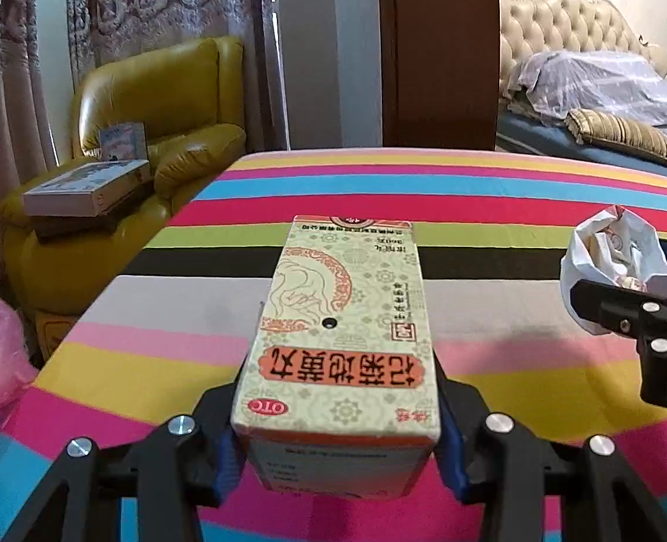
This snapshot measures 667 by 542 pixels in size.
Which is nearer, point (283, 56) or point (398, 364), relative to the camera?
point (398, 364)

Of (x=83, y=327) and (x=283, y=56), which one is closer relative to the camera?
(x=83, y=327)

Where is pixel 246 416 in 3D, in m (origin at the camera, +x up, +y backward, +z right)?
(-0.034, -0.079, -0.021)

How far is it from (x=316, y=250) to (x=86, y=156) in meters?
1.602

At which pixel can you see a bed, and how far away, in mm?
(548,137), 1273 mm

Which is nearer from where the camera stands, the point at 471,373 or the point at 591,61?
the point at 471,373

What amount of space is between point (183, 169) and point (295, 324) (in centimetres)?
91.9

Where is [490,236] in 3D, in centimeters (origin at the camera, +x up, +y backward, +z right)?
(3.0, -28.8, 13.5)

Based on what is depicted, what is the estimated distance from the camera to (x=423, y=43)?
63.3 cm

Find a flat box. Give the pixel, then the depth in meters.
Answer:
[87,186], 0.829 meters

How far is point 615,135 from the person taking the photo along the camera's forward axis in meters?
1.022

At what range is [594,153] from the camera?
3.448 feet

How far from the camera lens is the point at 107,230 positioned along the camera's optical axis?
86.7 cm

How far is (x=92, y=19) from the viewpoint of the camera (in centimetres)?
119.8

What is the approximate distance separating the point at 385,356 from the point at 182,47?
1.653 metres

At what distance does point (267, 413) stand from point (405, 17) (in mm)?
775

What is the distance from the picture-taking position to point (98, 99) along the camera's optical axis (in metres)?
1.201

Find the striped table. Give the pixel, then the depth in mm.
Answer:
(460, 186), 383 mm

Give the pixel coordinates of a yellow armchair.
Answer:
(154, 115)

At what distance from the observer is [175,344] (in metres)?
0.208

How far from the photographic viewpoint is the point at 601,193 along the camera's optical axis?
14.27 inches
